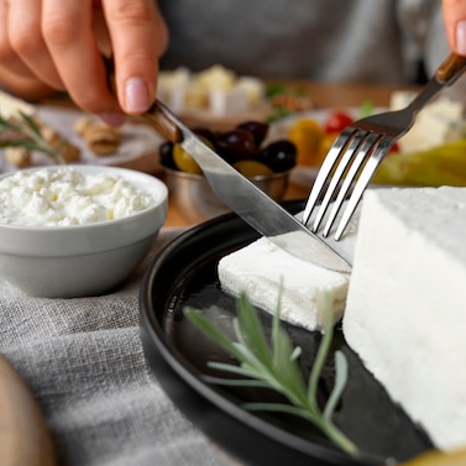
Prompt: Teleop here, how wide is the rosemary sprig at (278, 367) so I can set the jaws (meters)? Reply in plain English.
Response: 0.051 metres, roughly.

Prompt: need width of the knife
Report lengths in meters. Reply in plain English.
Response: Maybe 0.016 metres.

